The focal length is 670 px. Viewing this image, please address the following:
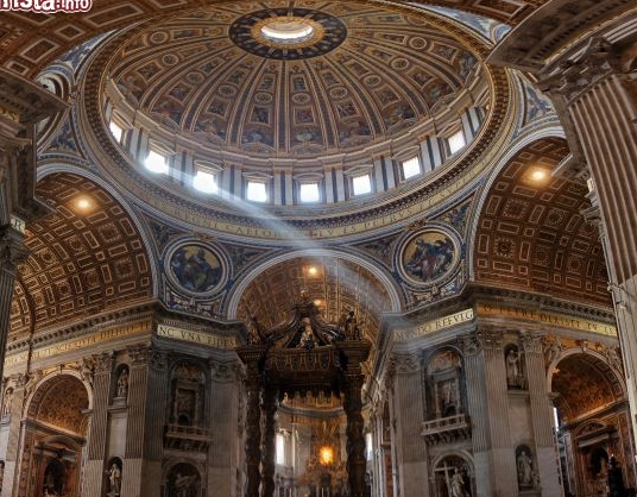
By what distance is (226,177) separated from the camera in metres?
31.3

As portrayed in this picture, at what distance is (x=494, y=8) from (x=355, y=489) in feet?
41.4

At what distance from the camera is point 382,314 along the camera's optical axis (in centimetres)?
2900

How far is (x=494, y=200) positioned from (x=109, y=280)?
15.8 m

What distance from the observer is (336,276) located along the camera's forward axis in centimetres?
3192

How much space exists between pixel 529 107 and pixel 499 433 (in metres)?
11.2

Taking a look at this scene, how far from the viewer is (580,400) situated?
28.3 metres

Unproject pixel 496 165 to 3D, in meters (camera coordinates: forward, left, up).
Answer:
(24.63, -6.45, 3.00)

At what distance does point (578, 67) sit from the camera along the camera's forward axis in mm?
11806

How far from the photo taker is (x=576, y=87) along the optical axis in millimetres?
11978

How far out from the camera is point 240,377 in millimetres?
28731

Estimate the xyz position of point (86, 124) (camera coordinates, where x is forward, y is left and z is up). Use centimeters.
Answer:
(2397, 840, 449)

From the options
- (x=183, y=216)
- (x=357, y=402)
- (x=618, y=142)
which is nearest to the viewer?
(x=618, y=142)

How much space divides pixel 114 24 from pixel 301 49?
15634 millimetres

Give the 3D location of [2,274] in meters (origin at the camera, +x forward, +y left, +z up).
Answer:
(16.71, 8.03, -0.65)

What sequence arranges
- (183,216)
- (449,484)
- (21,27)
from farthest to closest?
(183,216) → (449,484) → (21,27)

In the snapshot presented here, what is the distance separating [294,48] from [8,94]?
16.4 m

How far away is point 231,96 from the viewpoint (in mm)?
30804

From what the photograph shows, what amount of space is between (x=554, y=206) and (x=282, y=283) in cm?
1308

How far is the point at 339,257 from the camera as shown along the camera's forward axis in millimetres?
29867

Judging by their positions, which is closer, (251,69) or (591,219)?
(591,219)

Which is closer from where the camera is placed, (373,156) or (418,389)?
(418,389)

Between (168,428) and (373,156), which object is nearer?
(168,428)
